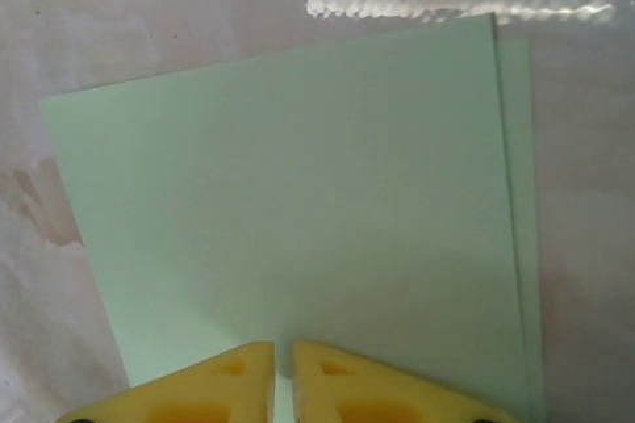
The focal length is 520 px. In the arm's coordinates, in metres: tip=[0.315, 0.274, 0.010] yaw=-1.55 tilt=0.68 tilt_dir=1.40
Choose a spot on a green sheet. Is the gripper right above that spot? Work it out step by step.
Green sheet: at (313, 192)
Going straight down, the gripper lands at: (293, 360)
Gap right in the picture ≈ 0.006 m
Gap up in the picture ≈ 0.035 m
Picture right, in the arm's axes = (cos(yaw), sin(yaw)) = (cos(-1.55), sin(-1.55)) = (0.021, -1.000)
Picture up, in the arm's axes = (-sin(yaw), cos(yaw)) = (1.000, 0.021)
Move = gap right × picture right + gap up × picture up = 0.006 × (0.021, -1.000) + 0.035 × (1.000, 0.021) = (0.035, -0.005) m
Goal = tip + move = (0.315, 0.274) + (0.035, -0.005) = (0.350, 0.269) m
Distance to move = √(0.035² + (-0.005)²) = 0.035 m
Lined up (within 0.02 m)? 0.035 ≥ 0.02, so no
